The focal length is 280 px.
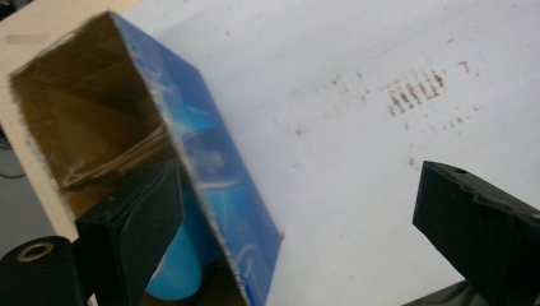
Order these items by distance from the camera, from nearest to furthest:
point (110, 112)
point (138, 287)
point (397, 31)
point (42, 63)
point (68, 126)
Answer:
1. point (138, 287)
2. point (42, 63)
3. point (68, 126)
4. point (110, 112)
5. point (397, 31)

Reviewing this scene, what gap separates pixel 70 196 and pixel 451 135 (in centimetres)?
39.8

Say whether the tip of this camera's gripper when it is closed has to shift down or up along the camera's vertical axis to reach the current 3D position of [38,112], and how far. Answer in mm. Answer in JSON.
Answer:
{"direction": "up", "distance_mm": 40}

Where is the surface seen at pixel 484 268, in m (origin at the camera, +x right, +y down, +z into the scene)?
(0.054, 0.029, 0.069)

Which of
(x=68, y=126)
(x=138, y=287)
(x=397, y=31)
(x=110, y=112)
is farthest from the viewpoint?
(x=397, y=31)

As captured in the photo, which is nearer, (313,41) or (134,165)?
(134,165)

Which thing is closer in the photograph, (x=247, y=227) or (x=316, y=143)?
(x=247, y=227)

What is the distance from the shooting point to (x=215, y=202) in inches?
8.16

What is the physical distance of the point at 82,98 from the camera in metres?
0.269

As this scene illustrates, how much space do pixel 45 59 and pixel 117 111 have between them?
0.110m

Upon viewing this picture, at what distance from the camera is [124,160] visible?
223mm

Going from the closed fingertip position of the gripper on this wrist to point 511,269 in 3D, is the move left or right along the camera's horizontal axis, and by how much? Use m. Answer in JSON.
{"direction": "right", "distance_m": 0.045}

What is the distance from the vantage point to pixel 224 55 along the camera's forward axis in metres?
0.354

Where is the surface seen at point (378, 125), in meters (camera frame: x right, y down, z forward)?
(0.134, -0.034, 0.342)

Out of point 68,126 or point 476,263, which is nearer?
point 476,263

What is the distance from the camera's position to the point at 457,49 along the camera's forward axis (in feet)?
1.079

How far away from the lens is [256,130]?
0.355 meters

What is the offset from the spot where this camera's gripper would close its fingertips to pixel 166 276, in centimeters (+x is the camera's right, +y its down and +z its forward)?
(-8.5, 8.1, 8.5)

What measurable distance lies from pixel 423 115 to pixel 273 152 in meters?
0.190

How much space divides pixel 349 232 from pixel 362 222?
2.1cm

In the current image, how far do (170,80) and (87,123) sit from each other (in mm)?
101

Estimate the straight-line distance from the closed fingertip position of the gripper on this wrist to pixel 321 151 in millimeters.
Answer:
242

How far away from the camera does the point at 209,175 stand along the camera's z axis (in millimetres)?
220

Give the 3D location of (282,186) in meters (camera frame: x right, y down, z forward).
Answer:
(0.015, 0.043, 0.356)

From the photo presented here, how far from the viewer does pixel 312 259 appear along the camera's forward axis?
14.08 inches

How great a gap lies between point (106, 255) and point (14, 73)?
232mm

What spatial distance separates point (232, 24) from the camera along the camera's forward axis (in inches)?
13.85
